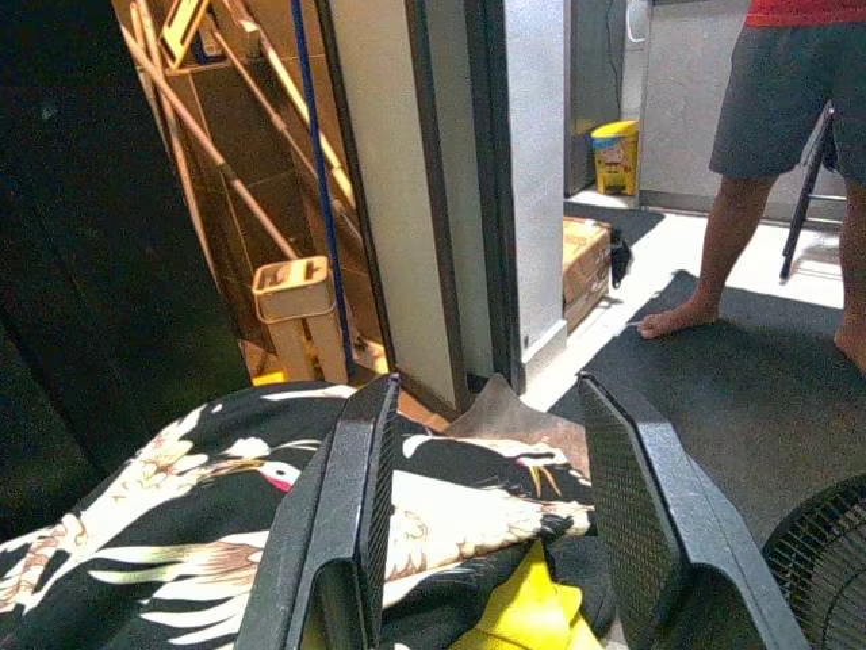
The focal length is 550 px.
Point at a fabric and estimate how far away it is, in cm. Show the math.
Position in the image: (789, 71)
Opposite edges: (788, 29), (788, 169)
Size in the image = 169 - 29 = 140 px
Real size ~ 25.6 cm
Distance = focal length * real size / size in the image = 550 * 25.6 / 140 = 100.6 cm
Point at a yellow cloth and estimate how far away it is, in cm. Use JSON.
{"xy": [531, 612], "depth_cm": 22.9}
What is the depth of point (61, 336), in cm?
35.1
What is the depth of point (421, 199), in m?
0.961
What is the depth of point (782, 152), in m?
1.061
